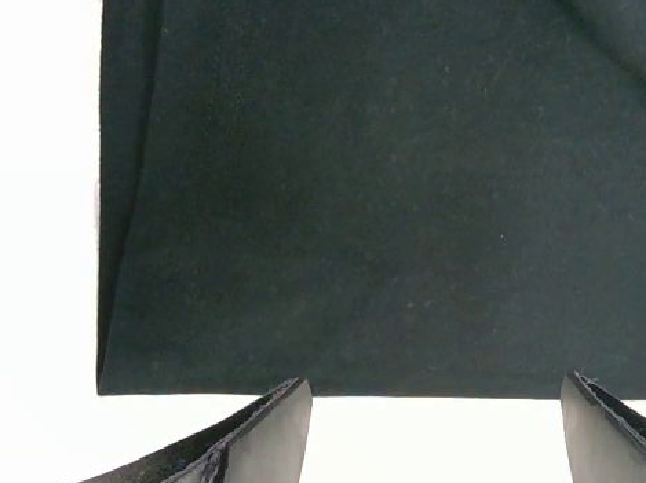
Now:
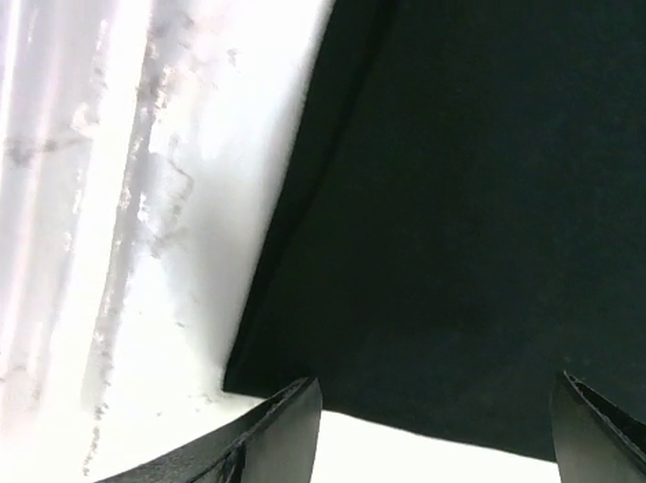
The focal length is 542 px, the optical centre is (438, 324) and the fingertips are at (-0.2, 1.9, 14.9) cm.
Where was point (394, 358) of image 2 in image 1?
[252, 335]
